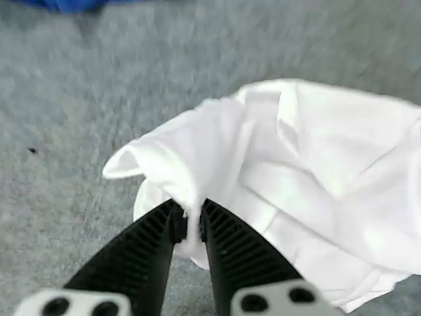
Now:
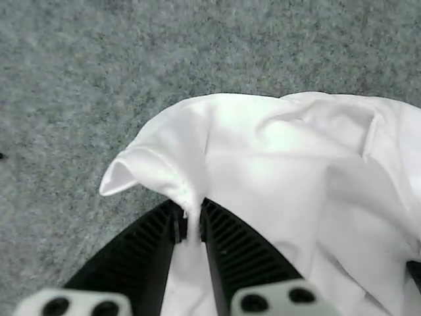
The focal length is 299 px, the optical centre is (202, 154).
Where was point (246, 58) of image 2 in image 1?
[185, 62]
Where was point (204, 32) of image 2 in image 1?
[153, 48]
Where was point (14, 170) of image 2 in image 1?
[42, 160]
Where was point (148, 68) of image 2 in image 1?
[117, 79]
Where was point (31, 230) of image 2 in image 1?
[61, 197]
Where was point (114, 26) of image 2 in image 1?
[89, 53]
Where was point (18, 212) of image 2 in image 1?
[49, 187]
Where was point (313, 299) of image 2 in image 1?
on the gripper
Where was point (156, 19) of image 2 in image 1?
[118, 43]
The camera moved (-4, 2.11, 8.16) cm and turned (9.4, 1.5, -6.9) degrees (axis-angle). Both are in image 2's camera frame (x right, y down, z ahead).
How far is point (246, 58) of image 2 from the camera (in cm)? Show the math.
Match in image 1: (185, 62)
Lens distortion: small
With the camera's turn undone = (185, 62) rotated by (-9.4, -1.5, 6.9) degrees = (186, 112)
Shift in x = 186 - 246 = -60 px
Pixels from centre = 186 - 202 = -16 px
Depth = (focal length * move right - pixels from centre * move ahead) / shift = (299 * (-4) - (-16) * 8.16) / (-60) = (-1196 - (-130.56)) / (-60) = -1065.44 / (-60) = 17.8 cm
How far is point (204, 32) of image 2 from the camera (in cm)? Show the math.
Match in image 1: (153, 48)
Lens distortion: small
With the camera's turn undone = (153, 48) rotated by (-9.4, -1.5, 6.9) degrees = (157, 95)
Shift in y = 95 - 32 = 63 px
Pixels from centre = 95 - 154 = -59 px
Depth = (focal length * move down - pixels from centre * move ahead) / shift = (299 * 2.11 - (-59) * 8.16) / 63 = (630.89 - (-481.44)) / 63 = 1112.33 / 63 = 17.7 cm
